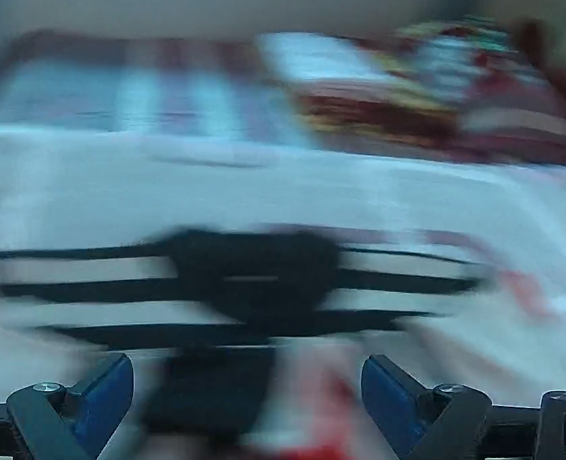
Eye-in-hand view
Along the depth axis, the point at (375, 206) lies beyond the point at (488, 313) by 12 cm.
The point at (246, 44) appears at a camera distance of 193 cm.
Of the two, the point at (479, 305) and the point at (141, 82), the farther is the point at (141, 82).
The point at (141, 82) and the point at (349, 320) are 126 cm apart.
From the point at (479, 305) to the point at (289, 132) it is 100 cm.
The range from the camera to the point at (349, 320) is 35 cm.
